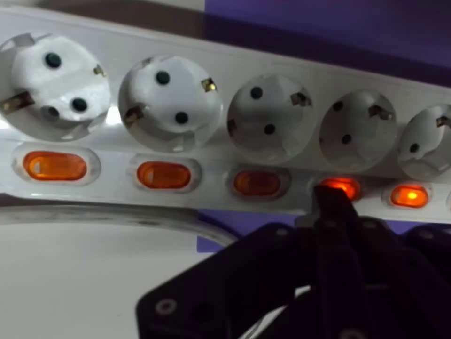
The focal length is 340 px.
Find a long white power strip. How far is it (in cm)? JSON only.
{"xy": [132, 98], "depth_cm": 14.4}
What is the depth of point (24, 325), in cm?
20.3
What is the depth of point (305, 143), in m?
0.157
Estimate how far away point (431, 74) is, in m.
0.202
